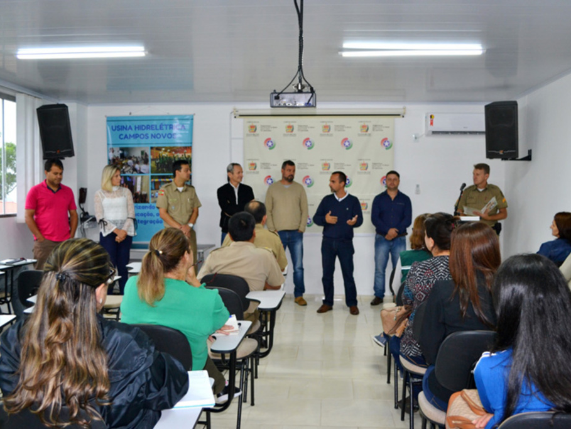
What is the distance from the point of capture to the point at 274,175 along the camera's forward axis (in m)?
7.04

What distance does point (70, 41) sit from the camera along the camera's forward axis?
14.3 feet

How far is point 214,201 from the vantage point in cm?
711

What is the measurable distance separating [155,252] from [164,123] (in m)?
5.24

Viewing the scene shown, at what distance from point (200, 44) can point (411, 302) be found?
117 inches

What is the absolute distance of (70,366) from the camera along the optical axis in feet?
4.45

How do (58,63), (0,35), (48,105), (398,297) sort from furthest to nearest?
(48,105) > (58,63) > (0,35) > (398,297)

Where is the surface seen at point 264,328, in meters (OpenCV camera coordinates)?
(-0.17, 0.93, 4.12)

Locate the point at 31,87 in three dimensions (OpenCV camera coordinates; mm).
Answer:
(-3166, -1577, 6342)

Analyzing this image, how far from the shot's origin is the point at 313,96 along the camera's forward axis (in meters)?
4.30

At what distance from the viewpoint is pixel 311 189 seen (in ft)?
23.1

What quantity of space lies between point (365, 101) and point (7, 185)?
15.3 feet

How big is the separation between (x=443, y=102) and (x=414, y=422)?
192 inches

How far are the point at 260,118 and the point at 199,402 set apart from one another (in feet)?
18.8

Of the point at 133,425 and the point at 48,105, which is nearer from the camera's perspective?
the point at 133,425

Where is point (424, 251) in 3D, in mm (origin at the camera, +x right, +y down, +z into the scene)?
(1042, 274, 3720)

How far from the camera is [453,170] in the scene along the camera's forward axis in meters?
6.89

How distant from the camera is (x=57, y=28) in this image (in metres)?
4.01

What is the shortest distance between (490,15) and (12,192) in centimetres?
561

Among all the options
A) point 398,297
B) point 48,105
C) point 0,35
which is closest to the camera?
point 398,297

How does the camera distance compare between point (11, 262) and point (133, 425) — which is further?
point (11, 262)

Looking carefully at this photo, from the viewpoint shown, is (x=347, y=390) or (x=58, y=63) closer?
(x=347, y=390)

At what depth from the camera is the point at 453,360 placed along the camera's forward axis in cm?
205
